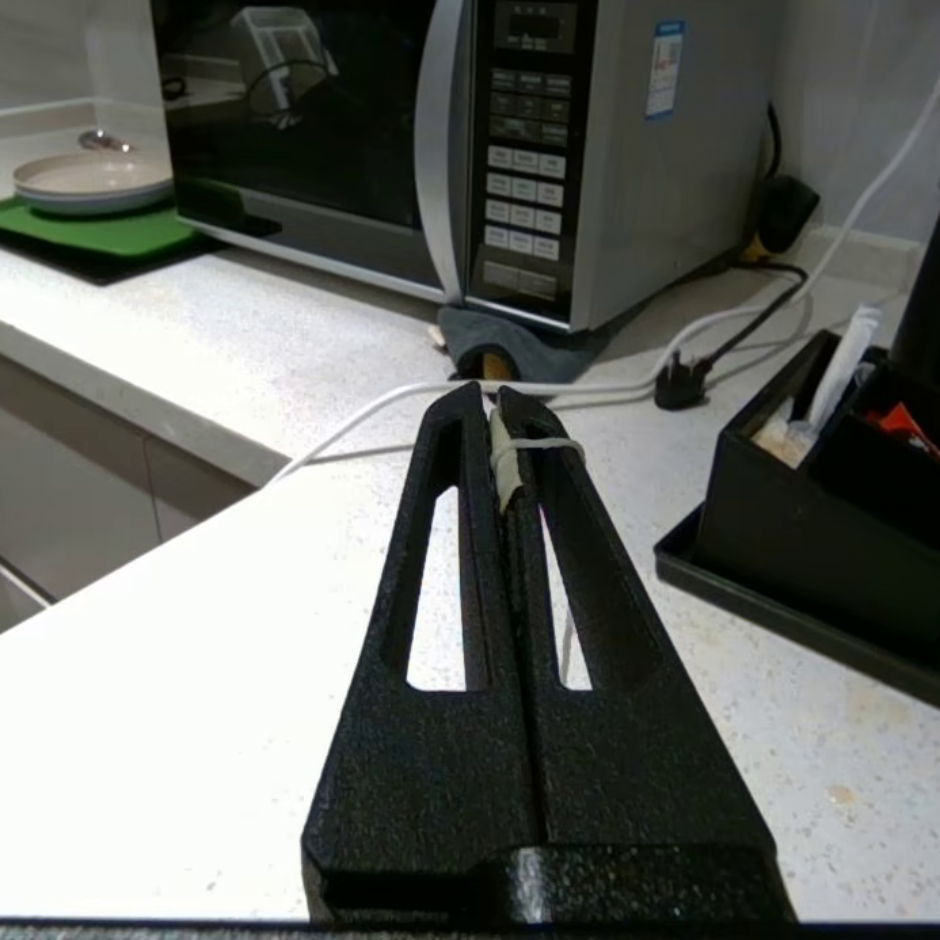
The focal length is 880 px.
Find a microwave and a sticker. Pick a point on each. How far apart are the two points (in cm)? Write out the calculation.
Microwave: at (463, 130), depth ≈ 63.4 cm
Sticker: at (668, 35), depth ≈ 61.7 cm
Offset in the image plane ≈ 15.6 cm
Depth offset = 63.4 - 61.7 = 1.7 cm
Total distance = √(offset in the image plane² + depth offset²) = √(15.6² + 1.7²) = 15.7 cm
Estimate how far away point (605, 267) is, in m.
0.657
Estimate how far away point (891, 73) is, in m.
0.754
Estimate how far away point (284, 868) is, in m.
0.325
